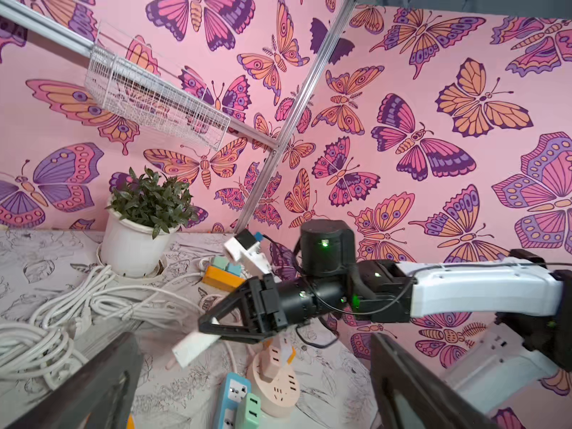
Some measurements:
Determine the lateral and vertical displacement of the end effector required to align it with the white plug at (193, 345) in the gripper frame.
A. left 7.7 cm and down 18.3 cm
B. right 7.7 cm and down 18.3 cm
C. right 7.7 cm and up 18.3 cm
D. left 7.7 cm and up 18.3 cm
A. left 7.7 cm and down 18.3 cm
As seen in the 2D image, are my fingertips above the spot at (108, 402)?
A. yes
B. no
A. yes
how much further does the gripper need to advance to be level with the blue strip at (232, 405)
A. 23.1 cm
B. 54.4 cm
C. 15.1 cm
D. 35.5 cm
C. 15.1 cm
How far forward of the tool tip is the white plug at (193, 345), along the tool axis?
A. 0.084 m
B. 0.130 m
B. 0.130 m
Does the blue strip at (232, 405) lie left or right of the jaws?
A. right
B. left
B. left
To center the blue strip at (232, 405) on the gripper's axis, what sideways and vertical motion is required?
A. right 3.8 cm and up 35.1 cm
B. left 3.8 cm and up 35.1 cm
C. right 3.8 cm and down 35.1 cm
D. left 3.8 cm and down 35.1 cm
D. left 3.8 cm and down 35.1 cm
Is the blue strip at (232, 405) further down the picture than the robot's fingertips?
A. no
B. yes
B. yes
